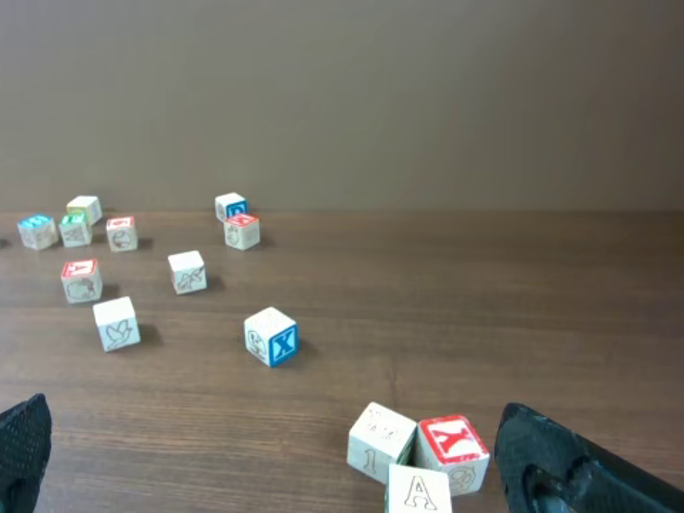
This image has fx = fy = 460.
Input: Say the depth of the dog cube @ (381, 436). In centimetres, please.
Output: 26.0 centimetres.
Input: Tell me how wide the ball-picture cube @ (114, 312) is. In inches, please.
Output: 1.1 inches.
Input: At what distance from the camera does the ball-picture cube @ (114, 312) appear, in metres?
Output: 0.374 metres.
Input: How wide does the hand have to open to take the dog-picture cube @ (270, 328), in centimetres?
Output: 4.1 centimetres.
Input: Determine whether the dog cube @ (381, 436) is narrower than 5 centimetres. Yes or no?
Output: Yes.
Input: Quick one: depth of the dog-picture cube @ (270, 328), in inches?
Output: 13.6 inches.
